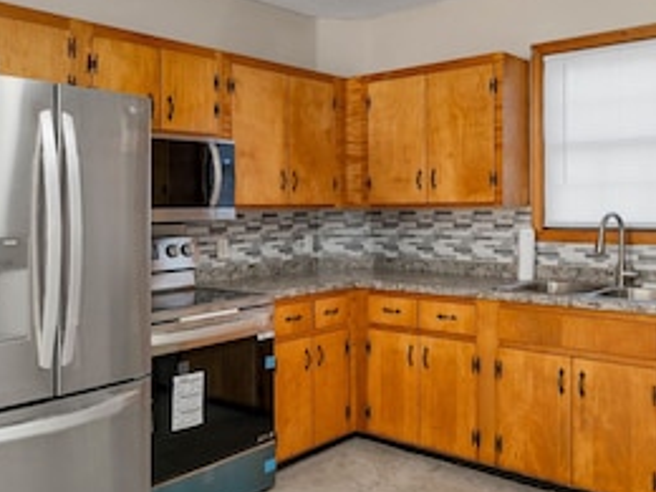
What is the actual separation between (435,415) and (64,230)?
2.17 metres

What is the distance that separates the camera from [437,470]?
12.0 feet

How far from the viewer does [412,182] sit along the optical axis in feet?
13.5

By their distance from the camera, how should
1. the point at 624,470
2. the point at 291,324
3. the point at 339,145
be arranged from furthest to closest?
the point at 339,145 → the point at 291,324 → the point at 624,470

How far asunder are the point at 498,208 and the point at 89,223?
2.37 meters

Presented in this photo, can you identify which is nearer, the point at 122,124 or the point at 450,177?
the point at 122,124

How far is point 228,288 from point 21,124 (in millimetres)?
1650

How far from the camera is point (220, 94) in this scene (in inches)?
142

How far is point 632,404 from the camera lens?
3.00 metres

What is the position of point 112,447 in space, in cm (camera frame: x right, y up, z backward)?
(-79, -74, -267)

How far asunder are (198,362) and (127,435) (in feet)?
1.56

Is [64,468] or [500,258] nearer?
[64,468]

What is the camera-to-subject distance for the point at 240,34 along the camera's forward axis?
4.23m

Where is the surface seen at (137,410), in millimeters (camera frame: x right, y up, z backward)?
(-727, -621, -2757)

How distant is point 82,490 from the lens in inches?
101

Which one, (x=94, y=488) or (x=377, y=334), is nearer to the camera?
(x=94, y=488)

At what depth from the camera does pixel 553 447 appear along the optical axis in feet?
10.7

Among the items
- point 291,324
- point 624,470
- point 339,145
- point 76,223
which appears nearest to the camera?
point 76,223

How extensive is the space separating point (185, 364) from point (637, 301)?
1991 mm

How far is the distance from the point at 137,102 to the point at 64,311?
84 centimetres

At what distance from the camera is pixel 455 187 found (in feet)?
12.9

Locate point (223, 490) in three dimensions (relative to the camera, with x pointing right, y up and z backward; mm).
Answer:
(-464, -1092, -3240)

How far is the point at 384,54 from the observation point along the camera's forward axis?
467cm
